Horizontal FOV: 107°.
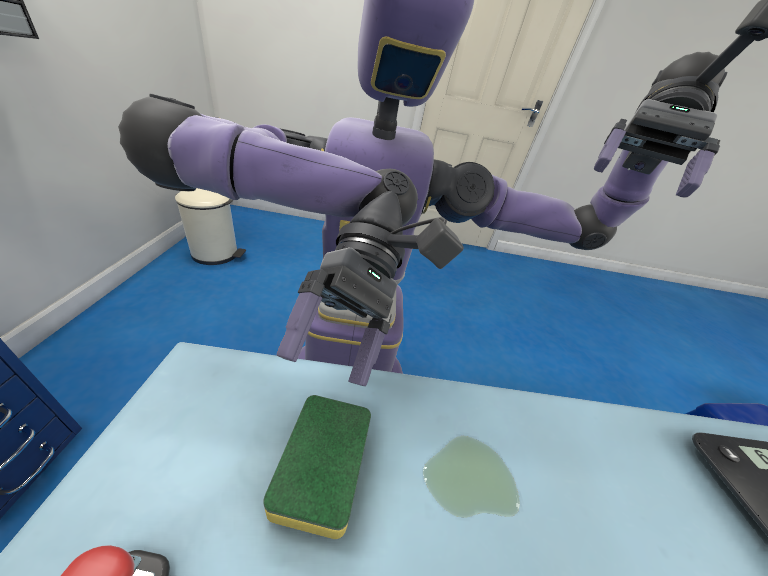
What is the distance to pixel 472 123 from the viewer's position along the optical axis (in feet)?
6.30

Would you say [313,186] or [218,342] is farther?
[218,342]

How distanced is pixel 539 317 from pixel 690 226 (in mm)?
1697

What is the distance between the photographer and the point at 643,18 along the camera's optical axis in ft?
5.21

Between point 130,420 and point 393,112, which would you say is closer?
point 130,420

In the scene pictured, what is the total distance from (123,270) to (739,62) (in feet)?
11.89

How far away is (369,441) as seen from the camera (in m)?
0.28

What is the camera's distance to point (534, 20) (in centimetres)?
161.4

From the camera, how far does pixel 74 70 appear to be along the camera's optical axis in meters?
1.07

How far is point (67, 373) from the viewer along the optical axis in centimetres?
101.8

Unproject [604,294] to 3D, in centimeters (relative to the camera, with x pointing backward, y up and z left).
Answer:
(-216.4, -4.9, -167.9)

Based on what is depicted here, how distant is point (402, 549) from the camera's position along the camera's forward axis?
0.22 metres

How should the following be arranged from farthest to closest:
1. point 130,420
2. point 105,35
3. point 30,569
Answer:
1. point 105,35
2. point 130,420
3. point 30,569

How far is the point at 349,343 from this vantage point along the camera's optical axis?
720mm

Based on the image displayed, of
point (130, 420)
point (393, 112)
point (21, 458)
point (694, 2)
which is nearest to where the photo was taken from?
point (130, 420)

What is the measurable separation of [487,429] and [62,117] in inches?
67.03

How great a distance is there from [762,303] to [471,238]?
2.68m

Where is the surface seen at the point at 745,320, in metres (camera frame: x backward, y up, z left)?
(-2.212, -0.253, -2.814)

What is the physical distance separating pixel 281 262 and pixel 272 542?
1707 mm

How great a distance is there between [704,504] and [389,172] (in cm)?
46.4

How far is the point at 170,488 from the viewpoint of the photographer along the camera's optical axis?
0.23 metres

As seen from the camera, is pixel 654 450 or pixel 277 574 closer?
pixel 277 574

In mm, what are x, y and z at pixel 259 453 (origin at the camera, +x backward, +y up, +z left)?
(-258, -150, 113)
